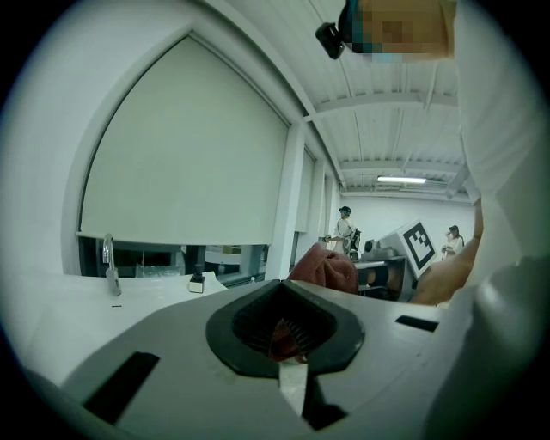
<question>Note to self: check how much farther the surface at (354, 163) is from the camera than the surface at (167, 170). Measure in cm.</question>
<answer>about 193 cm</answer>
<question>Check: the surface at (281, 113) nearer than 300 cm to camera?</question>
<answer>yep</answer>
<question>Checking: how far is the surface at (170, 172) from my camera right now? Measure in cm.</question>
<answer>about 61 cm</answer>
